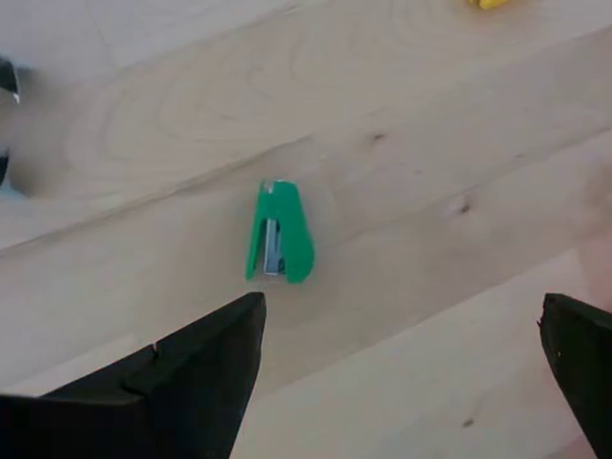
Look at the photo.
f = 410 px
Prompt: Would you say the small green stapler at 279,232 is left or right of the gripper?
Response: left

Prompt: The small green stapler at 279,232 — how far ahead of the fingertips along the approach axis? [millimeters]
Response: 46

